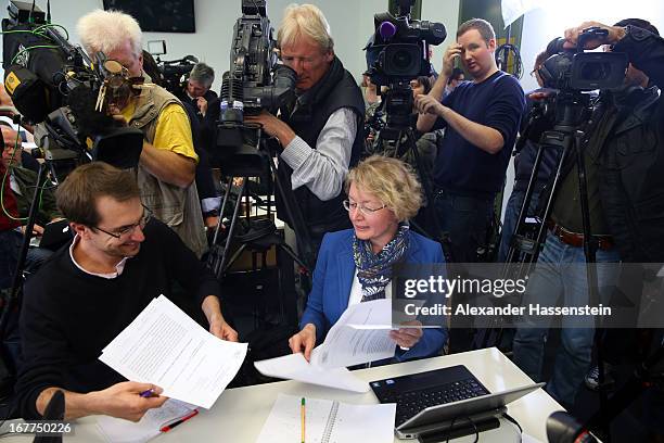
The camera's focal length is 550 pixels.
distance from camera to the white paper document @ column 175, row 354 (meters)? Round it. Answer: 1.02 meters
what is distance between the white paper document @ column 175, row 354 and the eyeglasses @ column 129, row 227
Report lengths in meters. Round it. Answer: 0.32 meters
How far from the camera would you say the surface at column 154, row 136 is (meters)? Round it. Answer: 1.43 meters
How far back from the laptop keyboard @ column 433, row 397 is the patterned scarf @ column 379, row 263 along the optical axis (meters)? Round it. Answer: 0.29 meters
